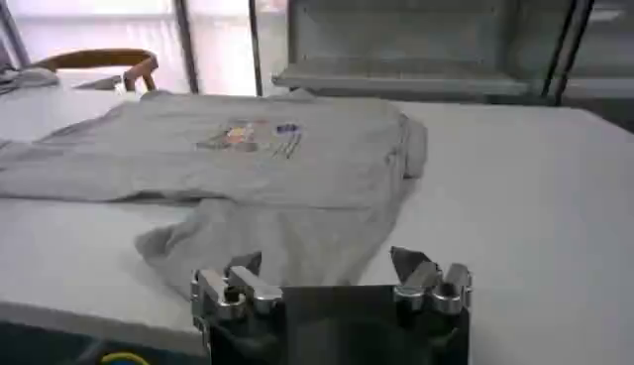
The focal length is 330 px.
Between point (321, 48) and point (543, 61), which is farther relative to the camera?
point (321, 48)

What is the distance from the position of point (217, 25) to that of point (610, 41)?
5.967ft

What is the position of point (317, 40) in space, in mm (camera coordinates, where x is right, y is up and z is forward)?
(-16, 685, 1510)

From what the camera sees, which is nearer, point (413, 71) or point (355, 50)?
point (413, 71)

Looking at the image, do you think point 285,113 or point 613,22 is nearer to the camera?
point 285,113

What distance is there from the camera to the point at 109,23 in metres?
1.923

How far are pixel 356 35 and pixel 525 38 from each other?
0.672m

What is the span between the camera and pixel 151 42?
1.928 m

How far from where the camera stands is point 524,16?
1233 millimetres

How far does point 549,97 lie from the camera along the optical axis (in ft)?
3.352

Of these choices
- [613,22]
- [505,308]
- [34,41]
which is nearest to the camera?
[505,308]

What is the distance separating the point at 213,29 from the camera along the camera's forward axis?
180.7cm

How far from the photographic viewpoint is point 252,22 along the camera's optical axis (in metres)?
1.076

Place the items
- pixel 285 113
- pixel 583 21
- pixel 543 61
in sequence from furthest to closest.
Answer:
pixel 543 61 → pixel 583 21 → pixel 285 113

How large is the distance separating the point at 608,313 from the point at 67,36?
8.904 ft

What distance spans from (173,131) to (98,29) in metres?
2.052

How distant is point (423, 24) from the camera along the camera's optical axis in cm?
140.1

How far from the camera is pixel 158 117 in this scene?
527mm

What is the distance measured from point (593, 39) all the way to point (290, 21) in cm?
125.6

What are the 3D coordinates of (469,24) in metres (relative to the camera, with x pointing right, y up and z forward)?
(0.623, 0.690, 1.367)

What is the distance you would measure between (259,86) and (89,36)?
1536mm

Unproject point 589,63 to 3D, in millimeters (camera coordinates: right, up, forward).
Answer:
(989, 458, 1193)

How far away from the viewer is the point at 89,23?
1.946 meters
